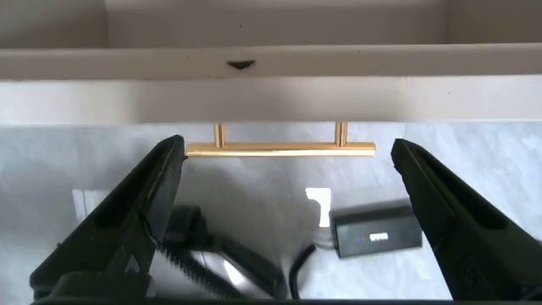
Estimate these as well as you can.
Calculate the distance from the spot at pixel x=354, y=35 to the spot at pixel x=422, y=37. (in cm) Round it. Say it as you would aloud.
Six centimetres

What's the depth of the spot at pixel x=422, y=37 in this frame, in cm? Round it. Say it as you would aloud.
Twenty-six centimetres

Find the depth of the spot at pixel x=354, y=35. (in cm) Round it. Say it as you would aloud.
Twenty-seven centimetres

